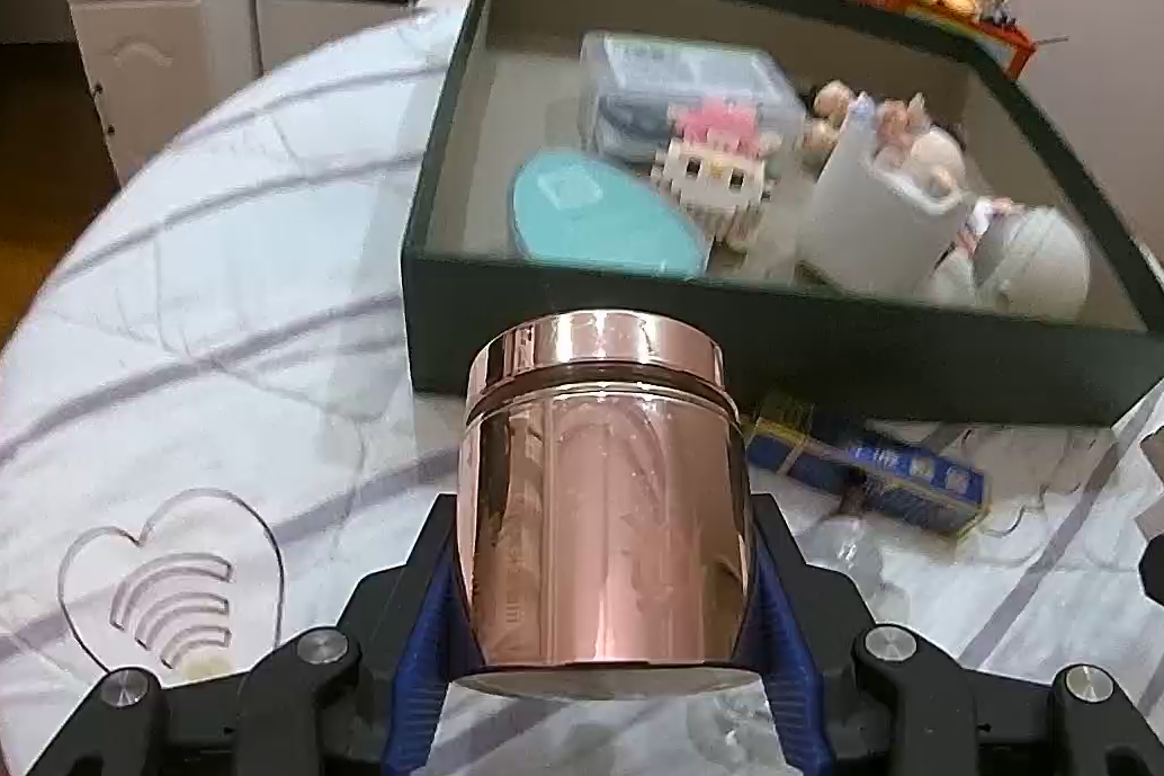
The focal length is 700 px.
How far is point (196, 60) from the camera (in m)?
0.919
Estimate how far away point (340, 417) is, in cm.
18.1
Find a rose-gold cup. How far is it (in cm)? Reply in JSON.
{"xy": [605, 525], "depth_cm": 8.7}
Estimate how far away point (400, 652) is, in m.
0.076
